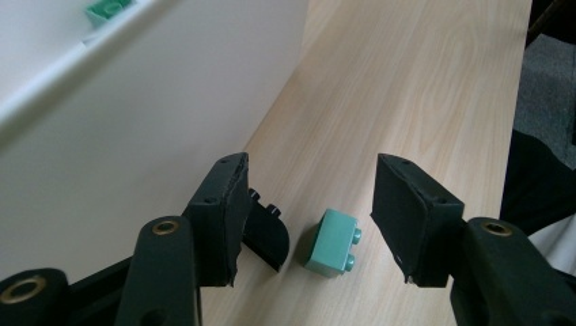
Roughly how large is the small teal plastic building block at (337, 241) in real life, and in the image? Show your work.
True size ≈ 3.5 cm
Endpoints: (326, 274), (346, 215)
Apparent size = √((346 − 326)² + (274 − 215)²) = 62 px
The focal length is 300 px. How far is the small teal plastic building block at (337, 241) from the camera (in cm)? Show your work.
Depth = focal length × true size / apparent size = 300 × 3.5 / 62 = 16.9 cm
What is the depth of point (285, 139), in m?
0.228
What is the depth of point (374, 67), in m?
0.270
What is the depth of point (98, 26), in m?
0.231
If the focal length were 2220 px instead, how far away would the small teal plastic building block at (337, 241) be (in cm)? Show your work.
Depth = focal length × true size / apparent size = 2220 × 3.5 / 62 = 125.3 cm
